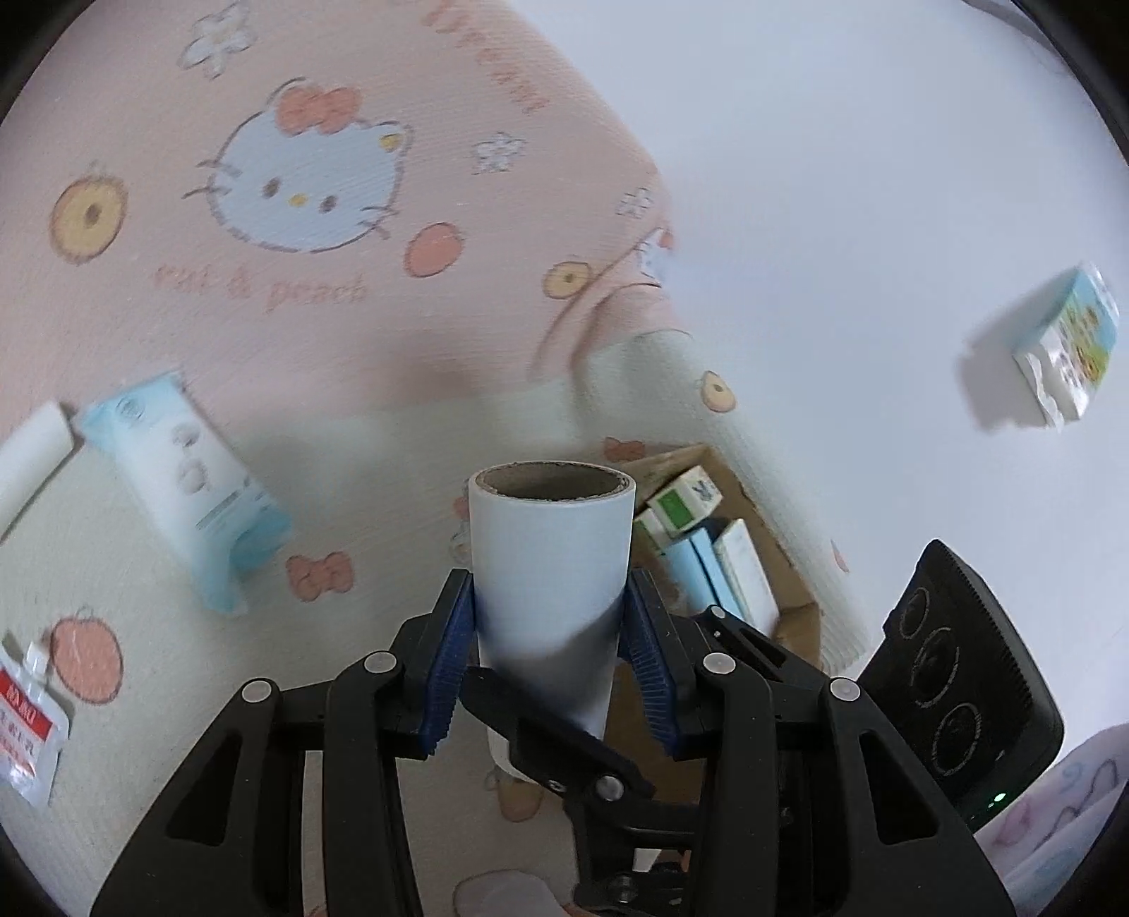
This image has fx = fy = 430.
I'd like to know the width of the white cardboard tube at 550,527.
about 0.038 meters
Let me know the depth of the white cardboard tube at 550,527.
about 0.095 meters
